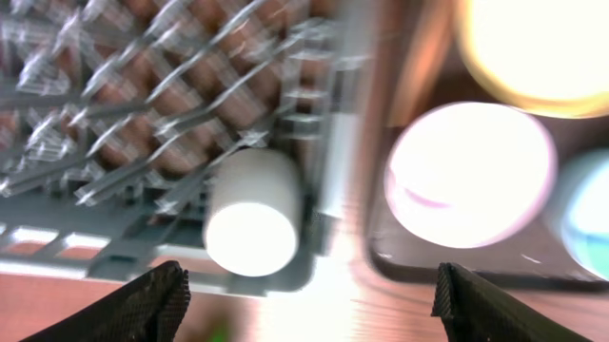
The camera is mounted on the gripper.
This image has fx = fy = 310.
Question: Would you say the surface at 479,71 is behind the surface at 419,262, depth-wise, from the camera's view?
Answer: No

Question: i need the depth for the surface at 523,107
Answer: The depth is 10.3in.

Question: Give the 3D distance separating the surface at 31,302 and the surface at 36,96.
Answer: Straight line: 9.3in.

Question: Is the surface at 36,96 further back in the scene than the surface at 31,302?
Answer: No

Question: Given 6in, is the surface at 249,103 nearer the camera than that?
Answer: No

Question: If I drew a straight line from the surface at 479,71 to the surface at 419,262, how long would it be?
Answer: That's roughly 7.5in.

